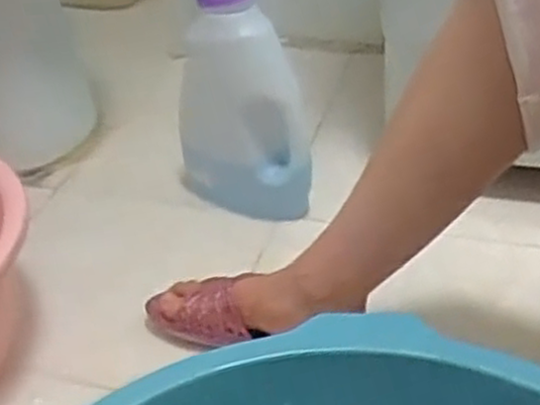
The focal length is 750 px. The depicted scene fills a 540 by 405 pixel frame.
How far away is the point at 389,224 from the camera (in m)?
0.599

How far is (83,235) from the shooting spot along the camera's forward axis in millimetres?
894

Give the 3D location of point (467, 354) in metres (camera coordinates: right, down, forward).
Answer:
(0.111, 0.087, 0.421)

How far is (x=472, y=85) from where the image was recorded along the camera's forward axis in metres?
0.536

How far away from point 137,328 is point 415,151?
37.4 centimetres

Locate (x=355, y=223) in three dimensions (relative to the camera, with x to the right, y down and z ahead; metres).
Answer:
(0.068, 0.018, 0.609)

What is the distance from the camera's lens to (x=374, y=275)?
62.6 cm

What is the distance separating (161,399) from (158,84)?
32.03 inches

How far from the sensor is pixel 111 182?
963 mm

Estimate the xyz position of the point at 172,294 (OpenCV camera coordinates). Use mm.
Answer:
(-96, 92, 729)

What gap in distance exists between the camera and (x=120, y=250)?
87.8cm

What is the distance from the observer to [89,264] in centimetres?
85.8

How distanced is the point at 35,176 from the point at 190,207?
218mm

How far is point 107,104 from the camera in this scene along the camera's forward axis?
1138 millimetres

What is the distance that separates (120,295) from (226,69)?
27.3cm

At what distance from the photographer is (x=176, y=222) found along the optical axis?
903 millimetres
